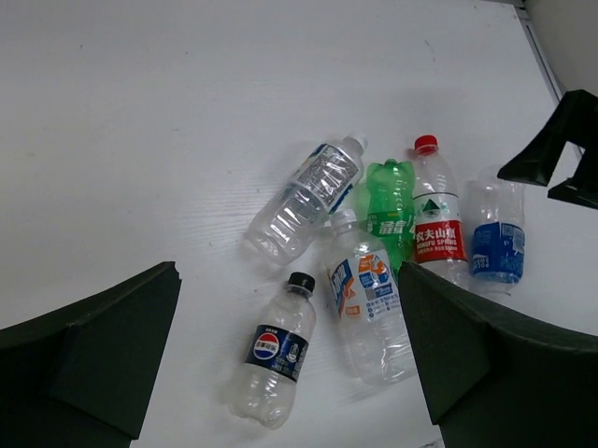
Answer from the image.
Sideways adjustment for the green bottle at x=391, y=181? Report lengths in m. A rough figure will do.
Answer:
About 0.12 m right, I think.
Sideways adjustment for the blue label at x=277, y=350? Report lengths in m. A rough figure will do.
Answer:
About 0.02 m left, I think.
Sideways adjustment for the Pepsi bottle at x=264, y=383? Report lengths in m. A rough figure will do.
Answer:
About 0.03 m left, I think.
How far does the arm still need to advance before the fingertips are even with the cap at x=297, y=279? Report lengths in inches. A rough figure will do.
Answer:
Approximately 5 in.
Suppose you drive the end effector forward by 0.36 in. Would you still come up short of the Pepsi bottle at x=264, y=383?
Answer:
yes
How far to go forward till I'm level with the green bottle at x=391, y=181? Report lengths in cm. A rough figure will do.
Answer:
About 25 cm.
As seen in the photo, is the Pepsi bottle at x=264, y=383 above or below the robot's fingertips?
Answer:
In the photo, the Pepsi bottle at x=264, y=383 is below the robot's fingertips.
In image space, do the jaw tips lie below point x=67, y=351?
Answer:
No.
